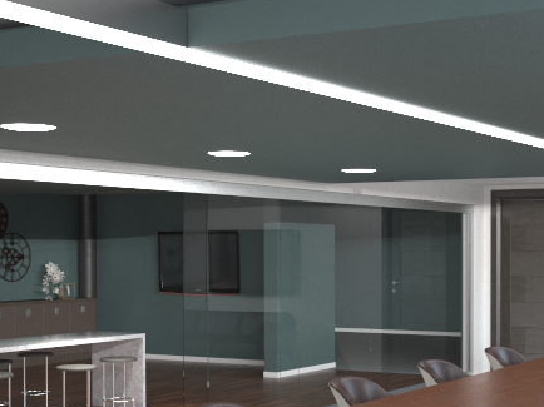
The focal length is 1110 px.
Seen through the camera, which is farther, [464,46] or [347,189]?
[347,189]

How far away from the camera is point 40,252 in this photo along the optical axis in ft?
49.2

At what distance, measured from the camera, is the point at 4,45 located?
3605 mm

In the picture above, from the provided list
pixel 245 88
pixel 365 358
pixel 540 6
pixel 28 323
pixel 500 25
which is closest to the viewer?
pixel 540 6

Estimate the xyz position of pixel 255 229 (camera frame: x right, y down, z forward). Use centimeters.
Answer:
(-13, 21, 880)

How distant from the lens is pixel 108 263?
15.5 metres

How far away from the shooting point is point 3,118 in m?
4.98

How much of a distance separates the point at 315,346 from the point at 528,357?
12.0 feet

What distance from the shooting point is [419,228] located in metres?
11.3

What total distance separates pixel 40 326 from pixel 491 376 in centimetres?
898

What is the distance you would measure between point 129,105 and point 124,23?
5.03 ft

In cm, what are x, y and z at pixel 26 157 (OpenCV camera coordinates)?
(-142, -26, 669)

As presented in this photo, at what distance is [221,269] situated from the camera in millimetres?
8407

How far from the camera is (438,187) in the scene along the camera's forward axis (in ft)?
37.6

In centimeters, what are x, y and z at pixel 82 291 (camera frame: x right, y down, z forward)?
(-258, 121, 1544)

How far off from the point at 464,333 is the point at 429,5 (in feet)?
32.0

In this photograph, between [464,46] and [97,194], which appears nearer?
[464,46]

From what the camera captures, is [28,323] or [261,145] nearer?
[261,145]

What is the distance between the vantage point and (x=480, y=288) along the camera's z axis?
12383 millimetres

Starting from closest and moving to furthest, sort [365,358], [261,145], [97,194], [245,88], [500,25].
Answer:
[500,25] < [245,88] < [261,145] < [365,358] < [97,194]

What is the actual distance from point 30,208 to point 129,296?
5.72 feet

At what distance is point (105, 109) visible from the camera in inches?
183

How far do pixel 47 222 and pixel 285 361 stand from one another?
683 centimetres
